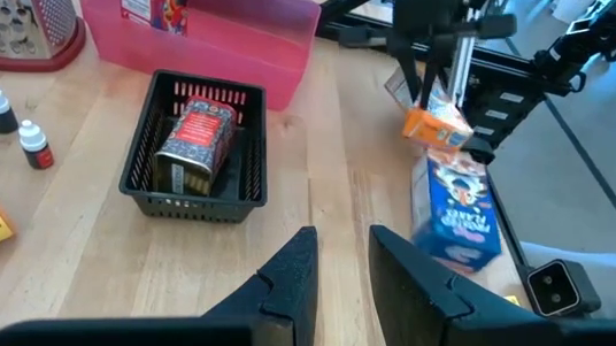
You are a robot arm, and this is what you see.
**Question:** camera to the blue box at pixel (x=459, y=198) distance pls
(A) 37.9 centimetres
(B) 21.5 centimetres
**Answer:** A

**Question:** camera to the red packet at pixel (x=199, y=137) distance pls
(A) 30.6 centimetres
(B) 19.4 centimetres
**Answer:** A

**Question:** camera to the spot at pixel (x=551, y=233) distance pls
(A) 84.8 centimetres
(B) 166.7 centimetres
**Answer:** B

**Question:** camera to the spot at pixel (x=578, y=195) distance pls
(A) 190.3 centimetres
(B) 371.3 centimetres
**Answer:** A

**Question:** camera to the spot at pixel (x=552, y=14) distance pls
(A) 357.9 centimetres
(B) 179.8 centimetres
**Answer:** A

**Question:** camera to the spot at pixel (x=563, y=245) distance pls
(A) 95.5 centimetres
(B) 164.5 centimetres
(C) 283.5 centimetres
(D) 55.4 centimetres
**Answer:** B

